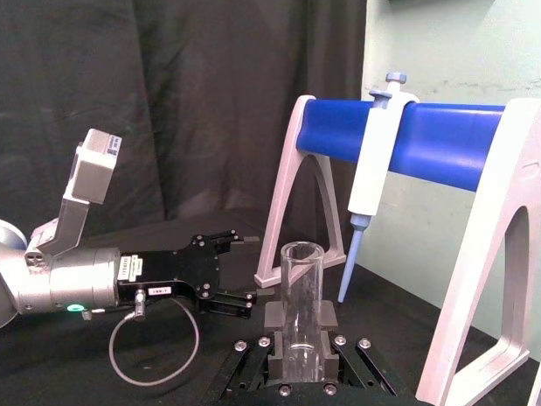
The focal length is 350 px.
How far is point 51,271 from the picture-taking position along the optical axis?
29.7cm

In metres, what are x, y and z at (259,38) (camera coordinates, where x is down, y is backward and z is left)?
(-0.360, -0.751, 0.025)

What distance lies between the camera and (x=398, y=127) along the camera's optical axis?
0.335 m

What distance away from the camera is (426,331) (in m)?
0.430

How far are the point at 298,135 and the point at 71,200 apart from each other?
30.4cm

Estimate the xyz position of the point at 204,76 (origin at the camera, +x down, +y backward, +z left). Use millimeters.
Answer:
(-268, -728, 141)

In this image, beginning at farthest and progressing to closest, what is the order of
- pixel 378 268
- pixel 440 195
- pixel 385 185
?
1. pixel 378 268
2. pixel 385 185
3. pixel 440 195

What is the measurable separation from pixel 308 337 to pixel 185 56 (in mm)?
685

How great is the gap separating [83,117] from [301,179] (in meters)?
0.510

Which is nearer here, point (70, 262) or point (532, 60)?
point (70, 262)

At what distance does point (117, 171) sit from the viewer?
2.252 feet

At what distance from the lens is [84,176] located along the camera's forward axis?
0.242 meters

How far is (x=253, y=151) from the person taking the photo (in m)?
0.834

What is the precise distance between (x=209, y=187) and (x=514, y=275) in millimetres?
632

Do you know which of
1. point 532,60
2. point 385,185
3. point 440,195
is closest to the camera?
point 532,60

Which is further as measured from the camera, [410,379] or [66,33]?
[66,33]

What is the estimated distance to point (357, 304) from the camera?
1.598ft

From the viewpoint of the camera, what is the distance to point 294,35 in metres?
0.771

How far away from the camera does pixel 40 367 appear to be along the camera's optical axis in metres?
0.377

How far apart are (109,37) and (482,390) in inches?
29.00

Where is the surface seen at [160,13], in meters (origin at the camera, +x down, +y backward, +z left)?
(-0.359, -0.647, 0.209)

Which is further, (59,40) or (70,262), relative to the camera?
(59,40)

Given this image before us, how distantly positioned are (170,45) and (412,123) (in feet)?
1.768
